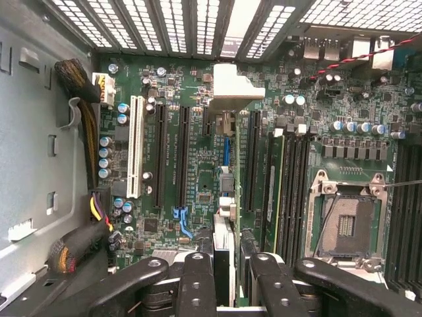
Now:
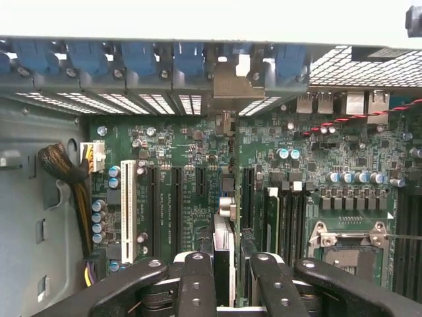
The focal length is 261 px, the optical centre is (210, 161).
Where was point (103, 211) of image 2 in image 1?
[110, 148]
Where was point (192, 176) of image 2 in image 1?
[199, 118]
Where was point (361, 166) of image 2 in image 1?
[363, 118]
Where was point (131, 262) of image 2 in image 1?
[136, 197]
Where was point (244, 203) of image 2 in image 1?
[249, 145]
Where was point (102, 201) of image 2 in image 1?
[109, 138]
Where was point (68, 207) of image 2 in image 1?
[77, 136]
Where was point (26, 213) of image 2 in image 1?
[40, 120]
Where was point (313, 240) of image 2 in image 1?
[314, 187]
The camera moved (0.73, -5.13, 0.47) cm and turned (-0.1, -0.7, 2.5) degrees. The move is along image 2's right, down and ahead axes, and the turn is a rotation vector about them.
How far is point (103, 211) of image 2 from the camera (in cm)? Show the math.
Match in image 1: (110, 148)
Lens distortion: small
Without the rotation = (110, 148) rotated by (0.1, 0.7, -2.5) degrees = (113, 152)
Shift in y = 152 - 211 = -59 px
Pixels from centre = 152 - 161 = -9 px
Depth = (focal length * move down - pixels from centre * move ahead) / shift = (261 * (-5.13) - (-9) * 0.47) / (-59) = (-1338.93 - (-4.23)) / (-59) = -1334.7 / (-59) = 22.6 cm
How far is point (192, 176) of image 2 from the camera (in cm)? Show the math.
Match in image 1: (199, 118)
Lens distortion: small
Without the rotation = (199, 118) rotated by (0.1, 0.7, -2.5) degrees = (200, 118)
Shift in y = 118 - 176 = -58 px
Pixels from centre = 118 - 161 = -43 px
Depth = (focal length * move down - pixels from centre * move ahead) / shift = (261 * (-5.13) - (-43) * 0.47) / (-58) = (-1338.93 - (-20.21)) / (-58) = -1318.72 / (-58) = 22.7 cm
